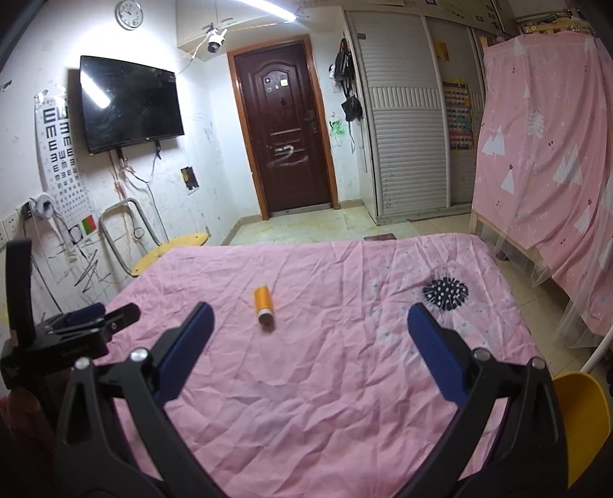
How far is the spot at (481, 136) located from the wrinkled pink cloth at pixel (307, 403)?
around 182.0 centimetres
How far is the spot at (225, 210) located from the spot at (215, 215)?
around 27.6 centimetres
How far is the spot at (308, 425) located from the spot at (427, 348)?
around 10.5 centimetres
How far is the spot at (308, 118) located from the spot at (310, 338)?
around 253.3 centimetres
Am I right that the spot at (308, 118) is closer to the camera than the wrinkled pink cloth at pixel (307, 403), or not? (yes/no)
no
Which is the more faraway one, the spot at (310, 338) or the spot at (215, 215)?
the spot at (215, 215)
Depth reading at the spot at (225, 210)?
around 239.0 centimetres
